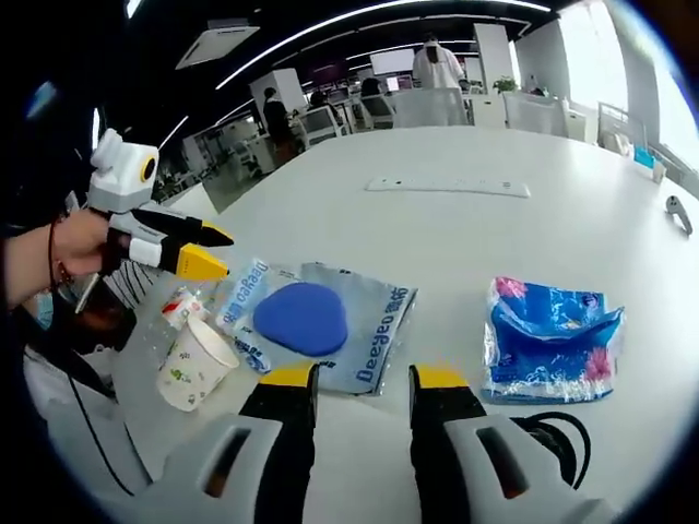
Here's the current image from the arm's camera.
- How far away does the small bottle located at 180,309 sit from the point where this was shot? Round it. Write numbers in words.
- Nine inches.
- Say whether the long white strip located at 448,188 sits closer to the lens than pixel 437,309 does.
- No.
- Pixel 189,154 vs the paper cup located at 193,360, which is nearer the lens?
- The paper cup located at 193,360.
